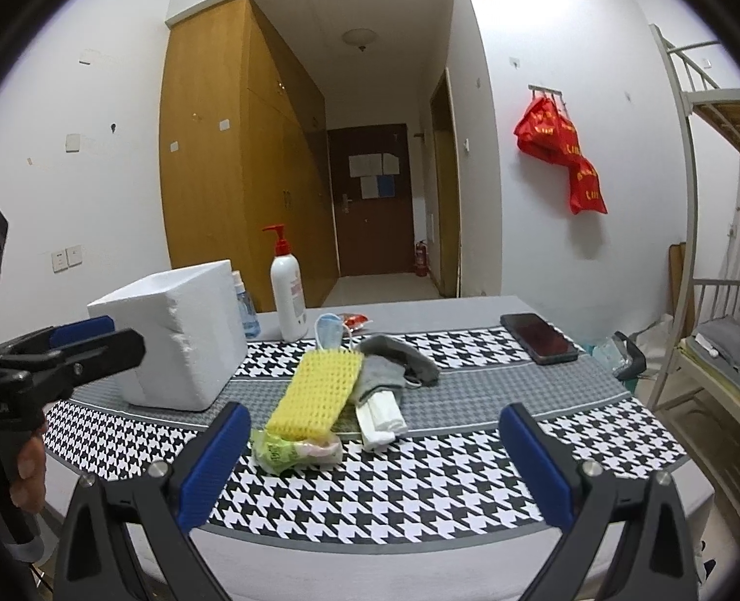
From the viewpoint of this photo, the point at <486, 188> is 4.8 feet away.
Looking at the point at <430, 280> and the point at <307, 235>, the one further back is the point at <430, 280>.
The camera depth at the point at <402, 220> is 12.7 feet.
Measured from the camera, the point at <422, 383> is 1.2 feet away.
